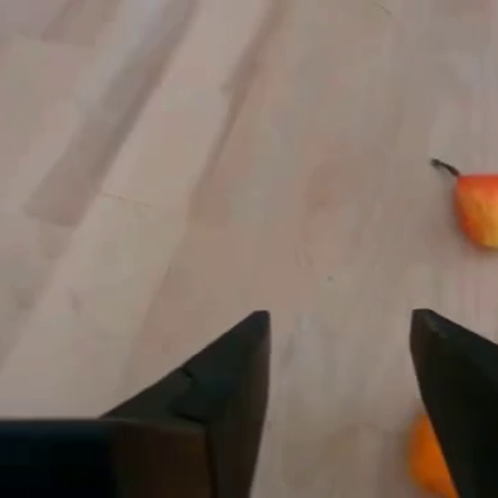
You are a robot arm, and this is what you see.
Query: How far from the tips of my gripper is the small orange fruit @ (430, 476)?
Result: About 2.9 inches straight-line.
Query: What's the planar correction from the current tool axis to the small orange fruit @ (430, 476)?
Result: It's 1.3 inches to the right and 2.5 inches down in the gripper's frame.
